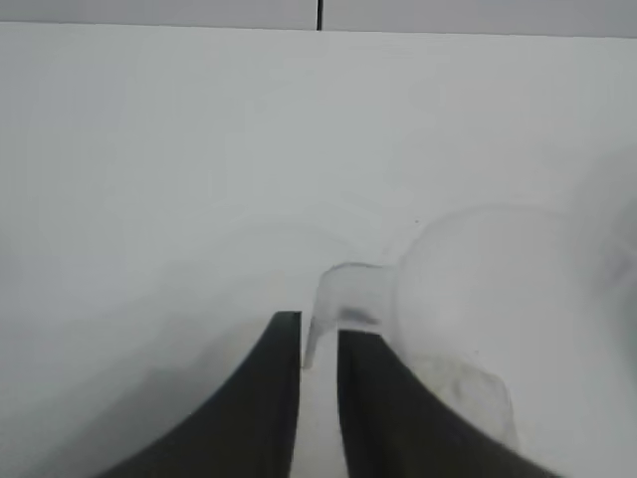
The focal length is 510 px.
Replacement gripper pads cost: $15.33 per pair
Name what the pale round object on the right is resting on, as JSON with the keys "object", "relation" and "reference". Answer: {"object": "pale round object", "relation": "on", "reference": "white surface"}
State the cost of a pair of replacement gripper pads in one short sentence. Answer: A pair of replacement gripper pads costs $15.33.
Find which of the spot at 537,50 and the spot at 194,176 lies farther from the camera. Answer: spot at 537,50
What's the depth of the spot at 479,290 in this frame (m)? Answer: 0.23
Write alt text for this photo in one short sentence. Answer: Dark gripper fingers point toward pale, hard-to-see objects on a plain white tabletop.
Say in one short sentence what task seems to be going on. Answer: The gripper seems to be reaching for or handling a pale, see-through item on a white surface.
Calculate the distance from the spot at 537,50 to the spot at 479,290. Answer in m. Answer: 0.22
